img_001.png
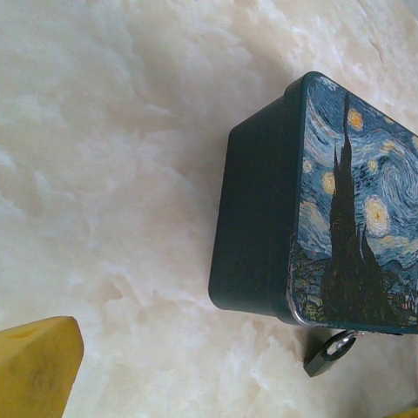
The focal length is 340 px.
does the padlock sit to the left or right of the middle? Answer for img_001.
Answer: Right
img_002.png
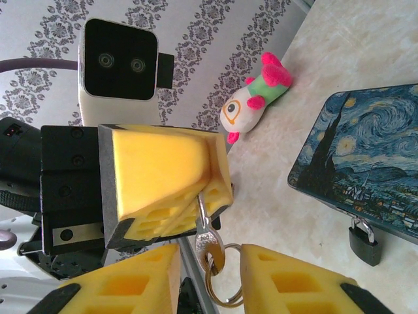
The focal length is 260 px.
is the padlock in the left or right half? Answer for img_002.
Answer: Right
